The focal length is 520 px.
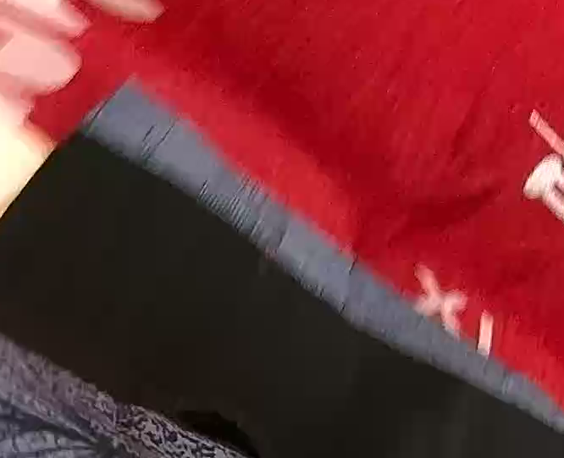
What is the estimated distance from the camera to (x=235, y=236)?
1.081 feet

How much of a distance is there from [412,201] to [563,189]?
135mm

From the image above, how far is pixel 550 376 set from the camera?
51.1cm

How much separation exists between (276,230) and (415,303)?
0.461 feet

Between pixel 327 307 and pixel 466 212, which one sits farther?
pixel 466 212

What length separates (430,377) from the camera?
391 mm

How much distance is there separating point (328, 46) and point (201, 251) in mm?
176

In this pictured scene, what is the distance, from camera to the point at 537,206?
1.370 feet

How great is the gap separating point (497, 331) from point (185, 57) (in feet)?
1.26

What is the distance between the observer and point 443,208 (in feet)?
1.41

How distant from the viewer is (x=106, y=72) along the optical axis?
37.6 centimetres

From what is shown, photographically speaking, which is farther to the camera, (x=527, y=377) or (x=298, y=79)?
(x=527, y=377)

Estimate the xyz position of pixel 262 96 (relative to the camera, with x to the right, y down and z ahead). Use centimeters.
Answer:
(-1.4, -10.3, 39.4)

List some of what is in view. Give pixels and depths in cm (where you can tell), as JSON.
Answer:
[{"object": "red blanket", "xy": [392, 29], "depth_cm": 35.7}, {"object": "pants", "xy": [265, 317]}]

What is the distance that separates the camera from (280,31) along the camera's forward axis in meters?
0.36

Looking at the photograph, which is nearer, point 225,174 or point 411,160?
point 225,174

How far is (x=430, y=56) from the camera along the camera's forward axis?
36.6cm

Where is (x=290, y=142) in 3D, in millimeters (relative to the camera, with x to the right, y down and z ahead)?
(7, -70, 417)
